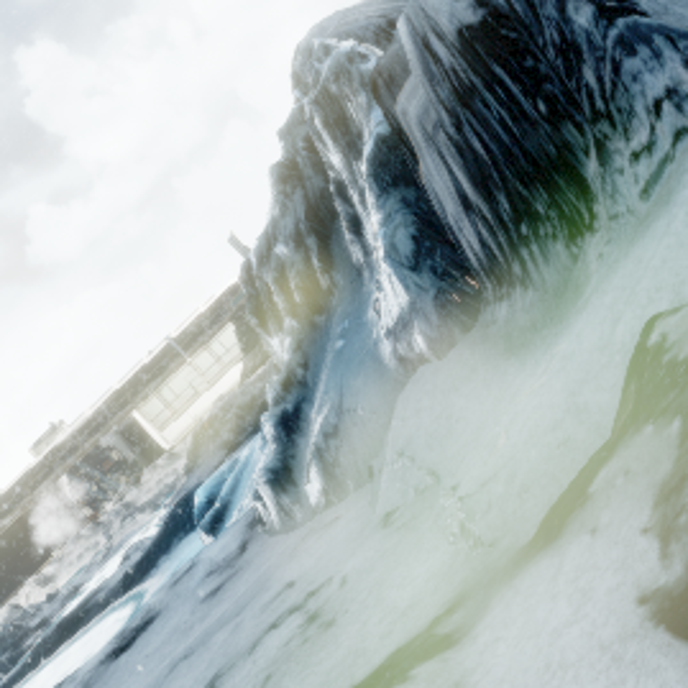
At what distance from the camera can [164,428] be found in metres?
42.7

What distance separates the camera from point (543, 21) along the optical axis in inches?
246

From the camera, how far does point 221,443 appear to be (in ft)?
86.7

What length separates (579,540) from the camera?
379 cm

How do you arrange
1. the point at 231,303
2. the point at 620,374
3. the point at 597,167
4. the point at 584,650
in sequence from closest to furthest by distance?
the point at 584,650, the point at 620,374, the point at 597,167, the point at 231,303

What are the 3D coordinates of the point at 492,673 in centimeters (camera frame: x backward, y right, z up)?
(-340, 62, -140)

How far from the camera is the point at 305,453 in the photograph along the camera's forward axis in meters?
10.3

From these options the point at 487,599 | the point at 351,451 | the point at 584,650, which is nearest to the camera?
the point at 584,650

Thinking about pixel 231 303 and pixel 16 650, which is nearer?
pixel 16 650

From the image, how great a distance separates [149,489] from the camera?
38.0 meters

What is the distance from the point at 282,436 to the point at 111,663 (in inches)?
169

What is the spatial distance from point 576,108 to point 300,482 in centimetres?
574

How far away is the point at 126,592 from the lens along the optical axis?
713 inches

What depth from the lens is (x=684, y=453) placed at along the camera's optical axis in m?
3.49

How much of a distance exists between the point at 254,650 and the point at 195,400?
37.1 meters

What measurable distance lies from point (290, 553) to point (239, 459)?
23.8 feet

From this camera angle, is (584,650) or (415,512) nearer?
(584,650)

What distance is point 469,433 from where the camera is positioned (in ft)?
23.1

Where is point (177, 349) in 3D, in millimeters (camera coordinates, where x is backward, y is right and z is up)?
(-43742, -9038, -410)

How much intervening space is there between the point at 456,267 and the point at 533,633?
17.1ft

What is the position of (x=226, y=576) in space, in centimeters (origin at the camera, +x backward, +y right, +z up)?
(-1080, -161, -317)

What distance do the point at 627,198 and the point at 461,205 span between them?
1.88 meters

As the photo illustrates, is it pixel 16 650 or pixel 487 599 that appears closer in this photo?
pixel 487 599
